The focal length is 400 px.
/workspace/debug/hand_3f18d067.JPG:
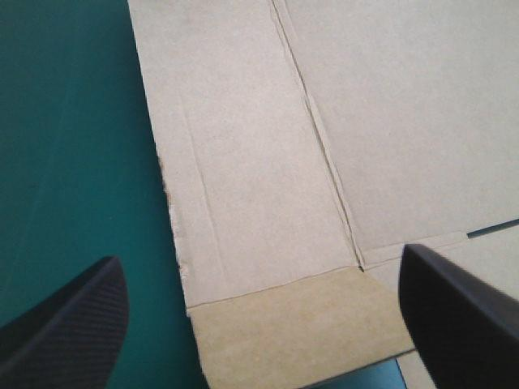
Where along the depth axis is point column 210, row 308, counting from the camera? 0.214 m.
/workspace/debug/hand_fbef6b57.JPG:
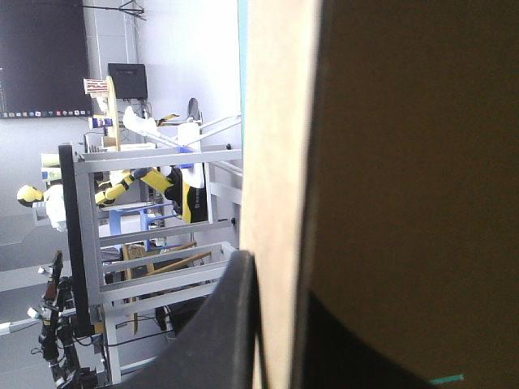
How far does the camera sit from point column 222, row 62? 4.021 m.
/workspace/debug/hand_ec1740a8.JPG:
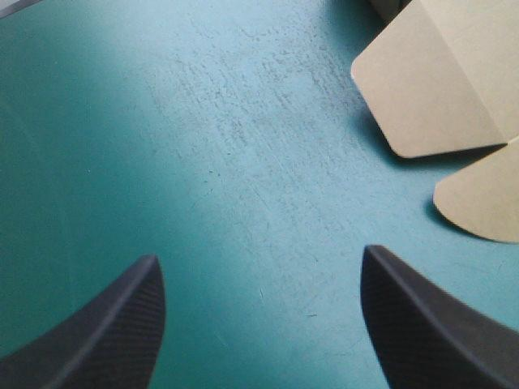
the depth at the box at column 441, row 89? 0.366 m.
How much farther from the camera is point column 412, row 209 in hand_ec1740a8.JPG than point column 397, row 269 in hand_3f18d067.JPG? 0.186 m.
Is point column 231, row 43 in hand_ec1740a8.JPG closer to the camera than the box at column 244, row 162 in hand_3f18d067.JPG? No.
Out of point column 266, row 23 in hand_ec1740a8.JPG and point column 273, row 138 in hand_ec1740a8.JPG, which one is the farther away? Point column 266, row 23 in hand_ec1740a8.JPG.
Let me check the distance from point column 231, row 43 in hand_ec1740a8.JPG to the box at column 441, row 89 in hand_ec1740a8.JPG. 0.288 m.
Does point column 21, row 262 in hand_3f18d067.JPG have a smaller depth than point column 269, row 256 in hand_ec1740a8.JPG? Yes.
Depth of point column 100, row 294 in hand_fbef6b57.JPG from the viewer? 2.136 m.
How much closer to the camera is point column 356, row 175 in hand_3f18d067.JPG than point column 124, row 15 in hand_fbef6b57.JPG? 5.885 m.
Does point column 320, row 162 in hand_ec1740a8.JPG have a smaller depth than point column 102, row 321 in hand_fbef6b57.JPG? Yes.
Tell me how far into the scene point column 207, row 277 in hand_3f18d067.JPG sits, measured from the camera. 0.224 m.
